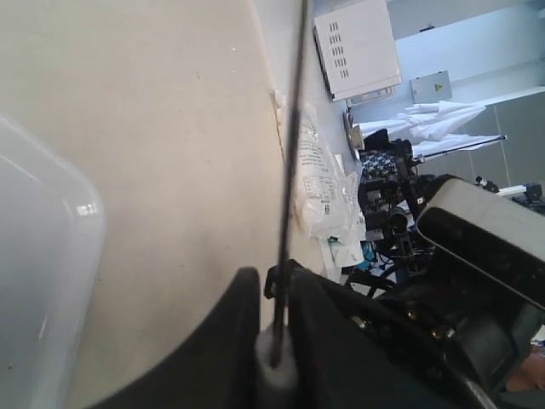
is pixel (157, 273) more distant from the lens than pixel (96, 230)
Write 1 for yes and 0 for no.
1
